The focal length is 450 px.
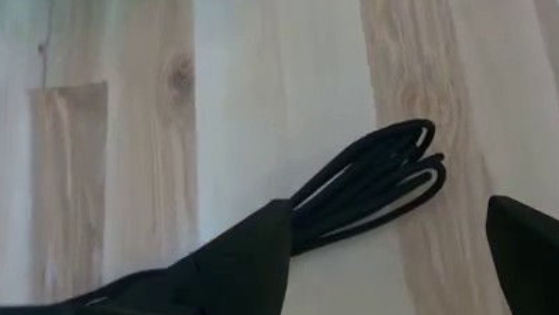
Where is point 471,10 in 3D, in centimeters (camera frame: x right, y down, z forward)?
(9.9, -7.6, 21.5)

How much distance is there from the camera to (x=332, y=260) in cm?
19.6

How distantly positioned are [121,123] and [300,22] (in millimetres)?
100

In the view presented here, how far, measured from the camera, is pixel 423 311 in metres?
0.185

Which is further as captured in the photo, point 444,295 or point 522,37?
point 522,37

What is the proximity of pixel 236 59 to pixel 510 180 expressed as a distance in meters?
0.144

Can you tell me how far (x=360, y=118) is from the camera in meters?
0.210

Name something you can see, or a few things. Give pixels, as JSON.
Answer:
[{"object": "cable", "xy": [372, 180]}]

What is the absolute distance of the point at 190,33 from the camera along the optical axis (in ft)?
0.771

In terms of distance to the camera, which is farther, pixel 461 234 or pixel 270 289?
pixel 461 234

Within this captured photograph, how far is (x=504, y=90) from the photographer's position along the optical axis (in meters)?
0.202

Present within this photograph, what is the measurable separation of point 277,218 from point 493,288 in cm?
13.5

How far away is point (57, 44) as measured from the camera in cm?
24.4

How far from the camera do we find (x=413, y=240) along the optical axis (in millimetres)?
192

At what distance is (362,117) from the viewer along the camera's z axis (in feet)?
0.689

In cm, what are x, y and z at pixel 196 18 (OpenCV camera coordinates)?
(-4.2, -7.2, 23.7)

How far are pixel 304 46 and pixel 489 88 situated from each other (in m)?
0.094

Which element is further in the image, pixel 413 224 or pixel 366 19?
pixel 366 19
